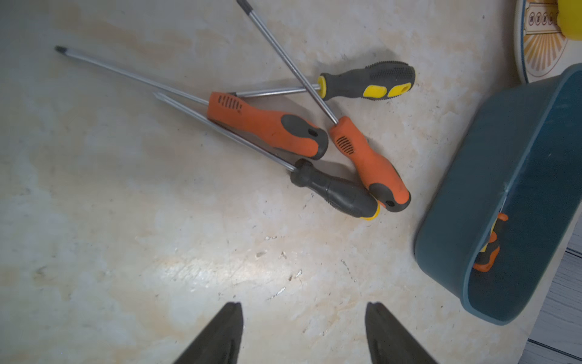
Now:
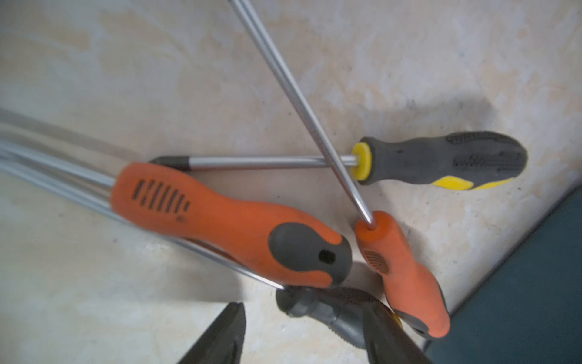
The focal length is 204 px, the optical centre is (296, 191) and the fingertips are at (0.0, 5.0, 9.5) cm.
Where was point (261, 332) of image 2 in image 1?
[286, 218]
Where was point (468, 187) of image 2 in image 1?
[384, 91]
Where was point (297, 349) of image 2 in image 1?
[313, 239]
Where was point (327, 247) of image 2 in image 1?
[312, 128]
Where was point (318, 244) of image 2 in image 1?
[307, 126]
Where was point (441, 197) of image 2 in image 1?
[382, 115]
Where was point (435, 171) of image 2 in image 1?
[362, 84]
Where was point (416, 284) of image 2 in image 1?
[373, 158]
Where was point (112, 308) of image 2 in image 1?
[200, 191]
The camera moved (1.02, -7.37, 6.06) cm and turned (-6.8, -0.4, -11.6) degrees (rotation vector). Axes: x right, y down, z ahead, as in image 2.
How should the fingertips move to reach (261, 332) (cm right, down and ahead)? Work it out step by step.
Match in image 1: (286, 218)
Lens distortion: small
With the camera's turn undone = (286, 218) rotated by (6.8, 0.4, 11.6) degrees = (285, 191)
Disparity in y = 191 − 332 = -141 px
Pixels from centre = 191 − 191 = 0 px
Depth = (focal length × move down − pixels from centre × move ahead) / disparity = (204 × (-7.37) − 0 × 6.06) / (-141) = (-1503.48 − 0) / (-141) = -1503.48 / (-141) = 10.7 cm
Right of the camera ≈ -1.8 cm
Down from the camera ≈ 7.0 cm
Offset = (right, down, depth) − fingertips = (-1.8, 7.0, 10.7) − (0.0, 5.0, 9.5) = (-1.8, 2.0, 1.2) cm
Would the fingertips close on that exact spot? no
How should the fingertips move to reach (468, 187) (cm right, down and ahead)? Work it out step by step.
Match in image 1: (384, 91)
Lens distortion: small, but non-square pixels can throw off triangulation
Estimated depth ≈ 8.9 cm
Right of the camera = (x − centre x) × depth / focal length = (468 − 296) × 8.9 / 204 = 7.5 cm
Down from the camera = (y − centre y) × depth / focal length = (187 − 191) × 8.9 / 204 = -0.2 cm
Offset = (right, down, depth) − fingertips = (7.5, -0.2, 8.9) − (0.0, 5.0, 9.5) = (7.5, -5.2, -0.6) cm
Would the fingertips close on that exact spot? no
